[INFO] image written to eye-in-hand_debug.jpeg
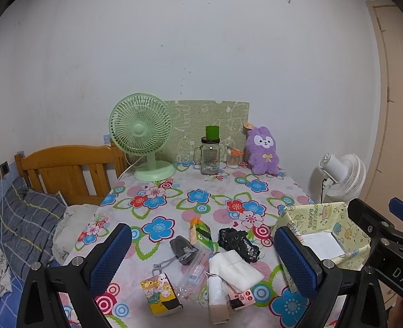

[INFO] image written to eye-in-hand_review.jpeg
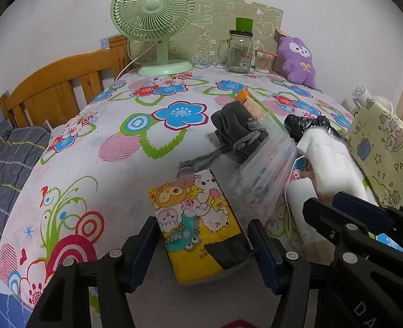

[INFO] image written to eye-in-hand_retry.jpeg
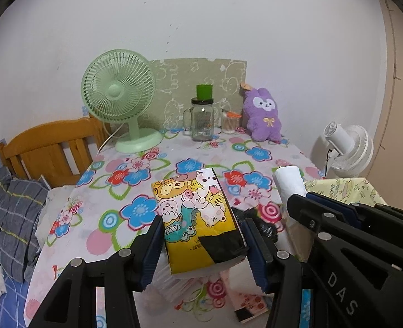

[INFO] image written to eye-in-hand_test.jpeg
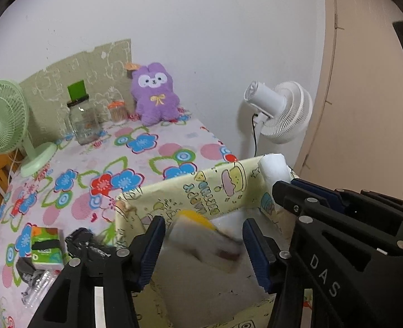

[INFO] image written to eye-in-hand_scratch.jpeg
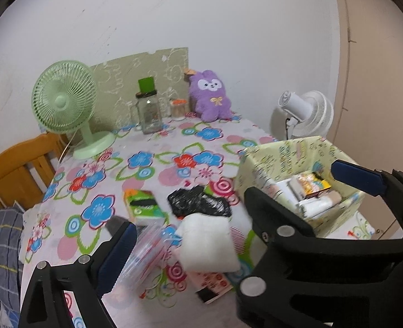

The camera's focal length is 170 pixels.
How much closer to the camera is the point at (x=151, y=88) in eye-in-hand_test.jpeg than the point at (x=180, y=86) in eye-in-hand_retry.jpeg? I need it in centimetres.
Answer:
14.5 cm
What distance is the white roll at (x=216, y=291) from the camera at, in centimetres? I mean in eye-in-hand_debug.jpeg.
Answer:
23.0 cm
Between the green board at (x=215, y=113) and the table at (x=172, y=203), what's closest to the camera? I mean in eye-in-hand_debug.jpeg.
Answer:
the table
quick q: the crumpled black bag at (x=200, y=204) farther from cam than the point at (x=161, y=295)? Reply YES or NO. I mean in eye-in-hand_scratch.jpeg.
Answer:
YES
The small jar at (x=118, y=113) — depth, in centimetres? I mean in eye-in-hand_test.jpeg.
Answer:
48.9 cm
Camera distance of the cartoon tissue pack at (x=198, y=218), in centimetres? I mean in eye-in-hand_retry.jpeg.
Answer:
10.2 cm
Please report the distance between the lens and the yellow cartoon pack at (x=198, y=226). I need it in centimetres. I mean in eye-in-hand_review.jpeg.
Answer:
9.7 cm
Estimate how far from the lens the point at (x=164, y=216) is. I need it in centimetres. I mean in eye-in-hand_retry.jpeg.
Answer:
10.3 cm
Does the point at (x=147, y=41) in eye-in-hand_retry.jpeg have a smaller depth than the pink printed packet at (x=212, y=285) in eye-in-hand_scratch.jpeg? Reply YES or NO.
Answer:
NO
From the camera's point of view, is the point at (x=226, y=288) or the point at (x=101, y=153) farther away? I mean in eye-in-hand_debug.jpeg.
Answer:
the point at (x=101, y=153)
